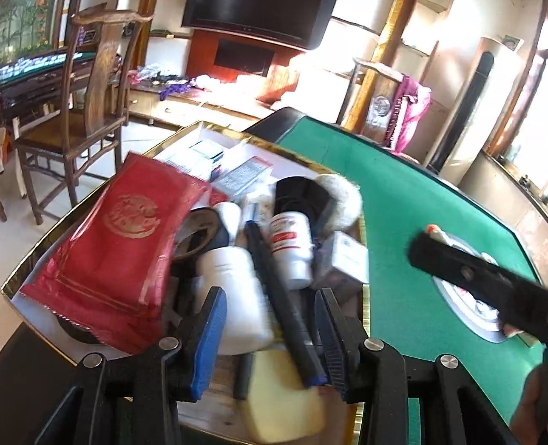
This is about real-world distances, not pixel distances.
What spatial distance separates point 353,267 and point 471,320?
0.232m

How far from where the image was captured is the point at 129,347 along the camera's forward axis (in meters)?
0.111

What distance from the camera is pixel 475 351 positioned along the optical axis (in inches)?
8.86

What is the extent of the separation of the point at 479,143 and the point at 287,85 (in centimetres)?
168.0

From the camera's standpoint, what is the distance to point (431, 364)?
6.6cm

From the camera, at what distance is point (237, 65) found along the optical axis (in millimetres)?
2028

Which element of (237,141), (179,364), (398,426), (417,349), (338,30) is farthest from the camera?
(338,30)

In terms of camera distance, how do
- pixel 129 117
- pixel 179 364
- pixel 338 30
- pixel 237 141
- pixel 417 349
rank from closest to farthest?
pixel 179 364 → pixel 417 349 → pixel 237 141 → pixel 338 30 → pixel 129 117

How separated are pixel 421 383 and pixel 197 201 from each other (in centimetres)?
19.8

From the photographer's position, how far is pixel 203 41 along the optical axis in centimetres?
192.4

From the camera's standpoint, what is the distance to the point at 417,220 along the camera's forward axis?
42.0 cm

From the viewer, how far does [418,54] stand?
1536 millimetres

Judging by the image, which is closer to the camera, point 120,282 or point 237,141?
point 120,282

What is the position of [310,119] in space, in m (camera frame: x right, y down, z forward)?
(0.100, -0.284, 0.679)

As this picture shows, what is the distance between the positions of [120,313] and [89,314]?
18mm

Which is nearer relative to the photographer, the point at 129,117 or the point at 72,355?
the point at 72,355

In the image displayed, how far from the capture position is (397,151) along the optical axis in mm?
1207

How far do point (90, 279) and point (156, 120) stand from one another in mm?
2306

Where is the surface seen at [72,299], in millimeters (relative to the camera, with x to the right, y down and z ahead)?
(-108, 40, 105)

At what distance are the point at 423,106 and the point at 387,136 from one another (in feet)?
0.846

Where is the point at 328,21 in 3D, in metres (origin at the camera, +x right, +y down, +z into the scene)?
(0.424, -1.557, 1.557)

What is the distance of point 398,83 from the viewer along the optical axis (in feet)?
3.318
